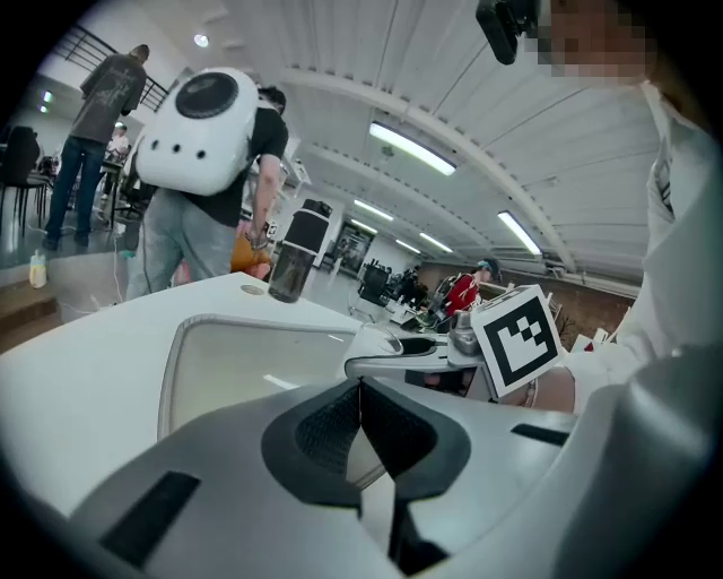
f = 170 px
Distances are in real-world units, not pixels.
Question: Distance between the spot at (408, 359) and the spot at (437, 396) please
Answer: Around 0.08 m, point to point.

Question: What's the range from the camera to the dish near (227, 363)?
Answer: About 0.16 m from the camera.

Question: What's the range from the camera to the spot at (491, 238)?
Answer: 3.54 m or so.

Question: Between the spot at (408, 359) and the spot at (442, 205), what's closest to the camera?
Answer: It's the spot at (408, 359).

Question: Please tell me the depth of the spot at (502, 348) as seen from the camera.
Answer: Its depth is about 0.10 m.

